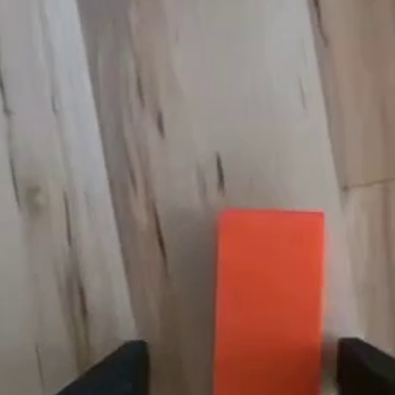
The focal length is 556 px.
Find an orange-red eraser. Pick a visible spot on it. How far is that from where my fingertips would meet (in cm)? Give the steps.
Where the fingertips would meet: at (250, 362), depth ≈ 10.9 cm
Orange-red eraser: at (265, 336), depth ≈ 9.0 cm
Ahead = object depth - fingertip depth = 9.0 - 10.9 = -1.9 cm
Right of the fingertips ≈ 0.1 cm
Down from the fingertips ≈ -0.8 cm
Total distance = √(ahead² + right² + down²) = √((-1.9)² + 0.1² + (-0.8)²) = 2.1 cm
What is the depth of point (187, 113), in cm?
9.9
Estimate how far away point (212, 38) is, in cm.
9.9
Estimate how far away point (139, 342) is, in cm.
10.1
